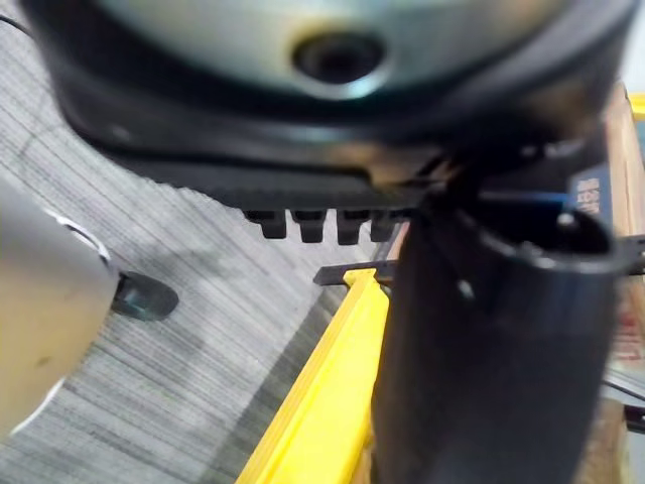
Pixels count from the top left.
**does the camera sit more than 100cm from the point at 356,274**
Nope.

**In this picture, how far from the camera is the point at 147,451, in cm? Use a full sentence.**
Seen from the camera, the point at 147,451 lies at a depth of 58.4cm.

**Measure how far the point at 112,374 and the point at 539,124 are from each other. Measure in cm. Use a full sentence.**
The point at 112,374 and the point at 539,124 sit about 71.5cm from each other.

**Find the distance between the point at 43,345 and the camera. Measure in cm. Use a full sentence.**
The point at 43,345 lies at roughly 11.5cm from the camera.

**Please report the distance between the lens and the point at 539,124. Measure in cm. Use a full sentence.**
From where the picture was taken, the point at 539,124 is about 5.0cm away.

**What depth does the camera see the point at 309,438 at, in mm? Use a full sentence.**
From where the picture was taken, the point at 309,438 is about 521mm away.

